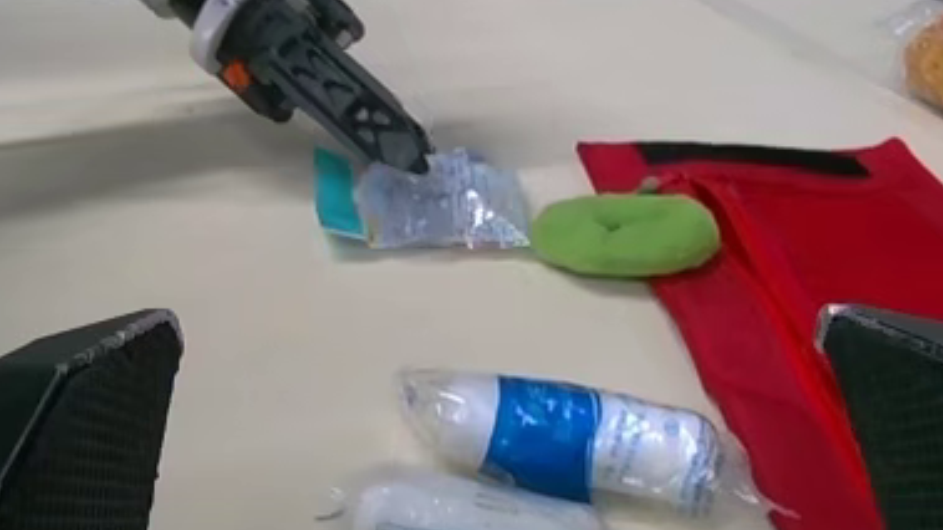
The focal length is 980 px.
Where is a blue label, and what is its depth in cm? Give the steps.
Position in the image: (546, 426)
Edge pixels: (534, 488), (553, 383)
Apparent size = √((553 - 534)² + (488 - 383)²) = 107 px
Actual size ≈ 3.2 cm
Depth = focal length · actual size / apparent size = 980 · 3.2 / 107 = 29.3 cm
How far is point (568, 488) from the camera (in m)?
0.291
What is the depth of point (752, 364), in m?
0.354
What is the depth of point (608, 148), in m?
0.500
